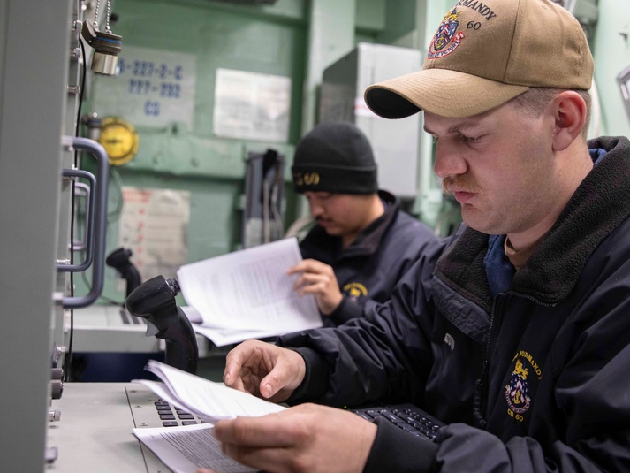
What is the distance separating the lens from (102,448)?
819 mm

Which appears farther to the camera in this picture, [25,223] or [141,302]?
[141,302]

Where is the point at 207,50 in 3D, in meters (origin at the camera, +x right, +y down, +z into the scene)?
(-0.54, -0.92, 3.22)

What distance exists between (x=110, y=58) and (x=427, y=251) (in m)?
0.75

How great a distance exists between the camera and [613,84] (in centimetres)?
203

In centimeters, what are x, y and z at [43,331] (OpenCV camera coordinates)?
(-25, 9, 62)

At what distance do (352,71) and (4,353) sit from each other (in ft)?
7.97

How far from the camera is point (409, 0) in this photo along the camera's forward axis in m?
3.18

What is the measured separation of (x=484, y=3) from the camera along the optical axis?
3.25 ft

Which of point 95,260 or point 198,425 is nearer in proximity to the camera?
point 95,260

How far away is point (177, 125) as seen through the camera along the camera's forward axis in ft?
10.3

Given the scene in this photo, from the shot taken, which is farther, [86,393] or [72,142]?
[86,393]

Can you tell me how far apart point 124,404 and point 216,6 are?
2561 millimetres

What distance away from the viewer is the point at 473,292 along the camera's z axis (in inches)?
45.0

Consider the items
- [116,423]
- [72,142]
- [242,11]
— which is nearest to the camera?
[72,142]

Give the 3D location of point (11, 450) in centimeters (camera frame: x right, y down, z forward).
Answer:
(-28, 20, 61)

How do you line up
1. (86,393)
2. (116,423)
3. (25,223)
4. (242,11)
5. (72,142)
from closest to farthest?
1. (25,223)
2. (72,142)
3. (116,423)
4. (86,393)
5. (242,11)

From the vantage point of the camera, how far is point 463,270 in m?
1.19

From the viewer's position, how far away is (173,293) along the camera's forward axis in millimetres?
1206

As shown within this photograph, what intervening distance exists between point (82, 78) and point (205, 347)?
933 mm

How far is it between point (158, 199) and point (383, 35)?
4.90 ft

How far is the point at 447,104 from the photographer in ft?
3.15

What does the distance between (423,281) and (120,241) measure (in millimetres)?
2102
